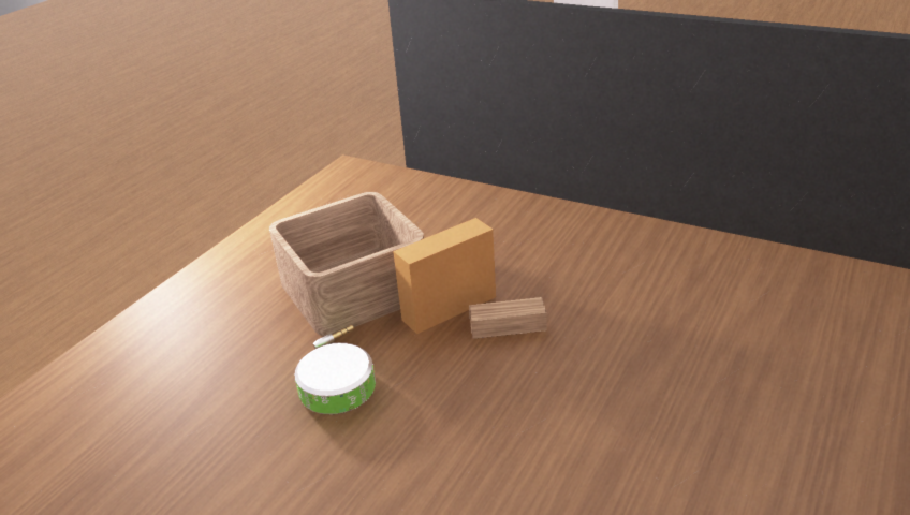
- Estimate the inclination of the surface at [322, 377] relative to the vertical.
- 90°.
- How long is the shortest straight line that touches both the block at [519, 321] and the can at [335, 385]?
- 12.8 centimeters.
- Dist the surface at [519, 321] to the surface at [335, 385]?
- 23.3 centimeters.
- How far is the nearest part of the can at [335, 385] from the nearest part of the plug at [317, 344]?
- 3.4 centimeters.
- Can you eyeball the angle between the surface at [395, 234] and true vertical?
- 0°.
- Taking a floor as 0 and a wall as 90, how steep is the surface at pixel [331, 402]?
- 90°.
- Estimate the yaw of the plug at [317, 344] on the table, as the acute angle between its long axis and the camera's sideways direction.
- 39°.
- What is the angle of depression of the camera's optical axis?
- 33°.
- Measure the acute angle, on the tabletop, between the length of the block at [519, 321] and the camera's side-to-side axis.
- 6°.
